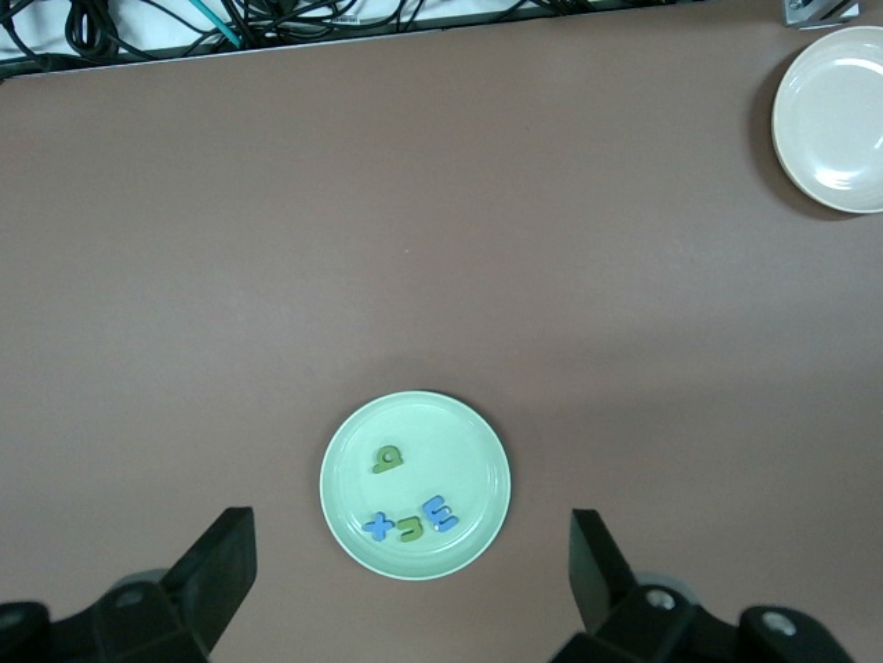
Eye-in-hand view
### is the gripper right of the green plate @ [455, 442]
no

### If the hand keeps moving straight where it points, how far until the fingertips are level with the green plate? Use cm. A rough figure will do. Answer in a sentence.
The remaining forward travel before the fingers are even with the green plate is 41 centimeters.

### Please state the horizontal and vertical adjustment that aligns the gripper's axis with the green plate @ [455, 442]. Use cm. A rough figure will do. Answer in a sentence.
Aligning the claw with the green plate @ [455, 442] in the tool frame takes 2 centimeters to the right and 9 centimeters down.

